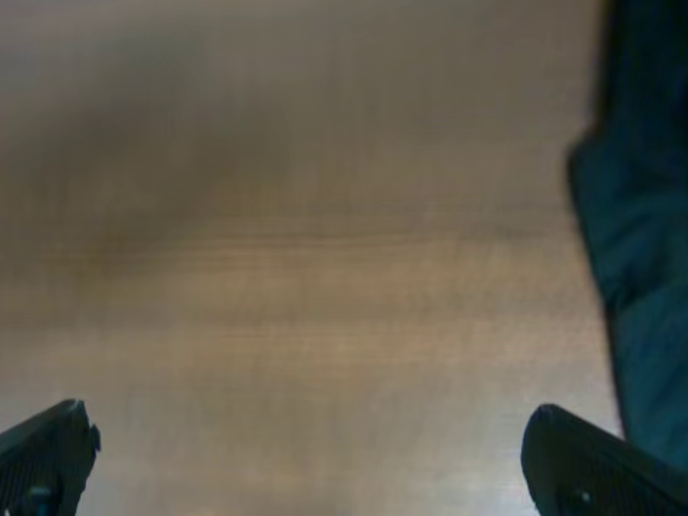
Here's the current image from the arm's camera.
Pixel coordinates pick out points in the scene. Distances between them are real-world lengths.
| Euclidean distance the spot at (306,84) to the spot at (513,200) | 22 cm |
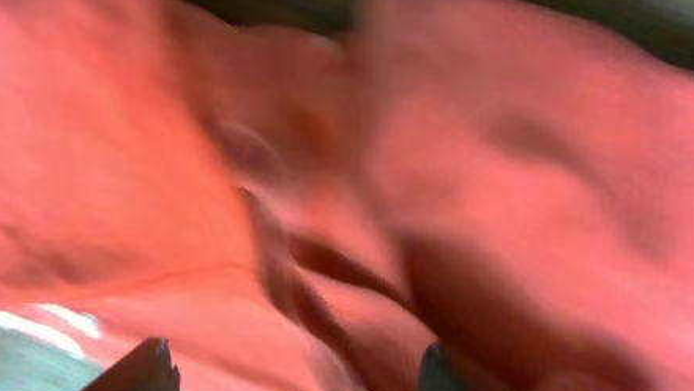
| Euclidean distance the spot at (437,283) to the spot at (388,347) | 3 cm |
